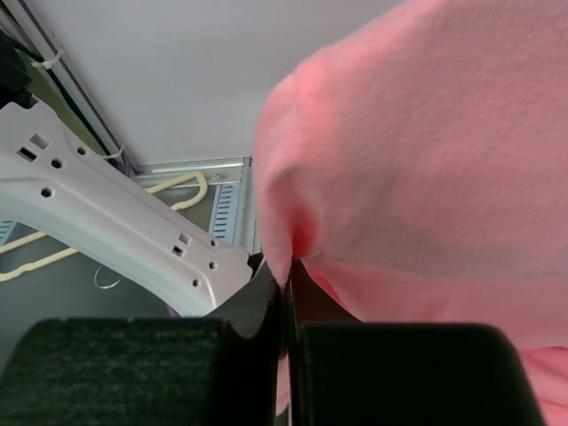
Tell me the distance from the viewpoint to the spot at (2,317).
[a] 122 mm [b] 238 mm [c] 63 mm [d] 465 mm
[d] 465 mm
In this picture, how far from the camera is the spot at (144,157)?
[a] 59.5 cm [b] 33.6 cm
[a] 59.5 cm
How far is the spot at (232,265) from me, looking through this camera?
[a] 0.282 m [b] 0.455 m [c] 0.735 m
[a] 0.282 m
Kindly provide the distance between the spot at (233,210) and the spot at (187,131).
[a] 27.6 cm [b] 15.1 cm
[b] 15.1 cm
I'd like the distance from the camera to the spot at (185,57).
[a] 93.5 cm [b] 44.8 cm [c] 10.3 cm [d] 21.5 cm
[b] 44.8 cm
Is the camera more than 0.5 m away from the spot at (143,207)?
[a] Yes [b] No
[b] No
